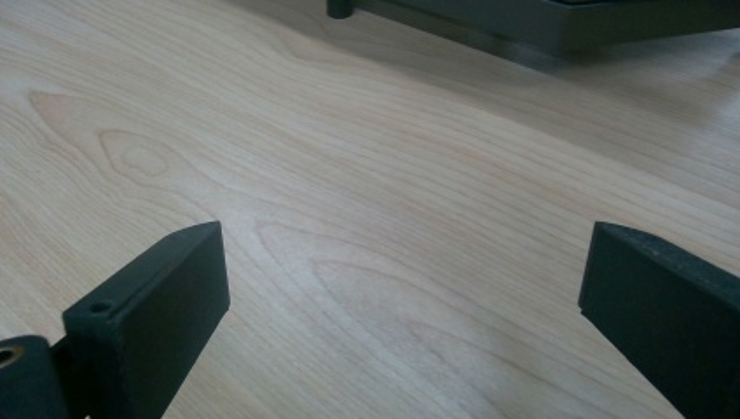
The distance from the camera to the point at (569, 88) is 0.177 m.
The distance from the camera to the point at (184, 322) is 0.072 m.
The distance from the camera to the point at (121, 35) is 0.216 m.
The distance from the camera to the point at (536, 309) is 0.118 m.
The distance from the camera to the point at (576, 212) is 0.138 m.
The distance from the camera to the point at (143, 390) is 0.061 m.
